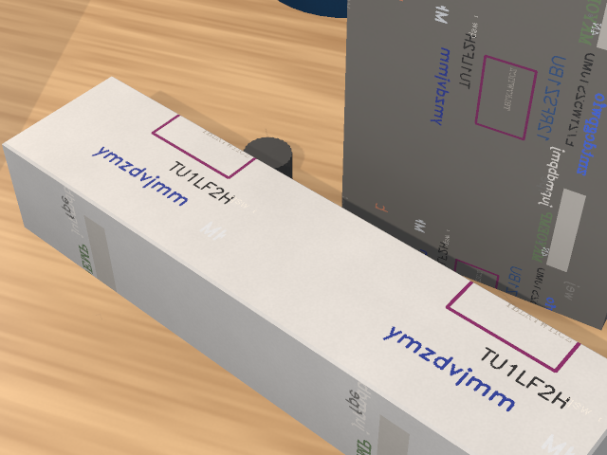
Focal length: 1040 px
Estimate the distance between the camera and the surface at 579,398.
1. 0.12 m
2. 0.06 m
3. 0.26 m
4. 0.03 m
3. 0.26 m
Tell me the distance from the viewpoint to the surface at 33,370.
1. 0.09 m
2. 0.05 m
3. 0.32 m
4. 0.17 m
3. 0.32 m
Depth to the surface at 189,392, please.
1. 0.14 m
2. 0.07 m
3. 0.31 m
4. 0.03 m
3. 0.31 m
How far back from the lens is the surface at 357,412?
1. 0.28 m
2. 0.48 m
1. 0.28 m
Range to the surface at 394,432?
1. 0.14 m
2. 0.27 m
2. 0.27 m
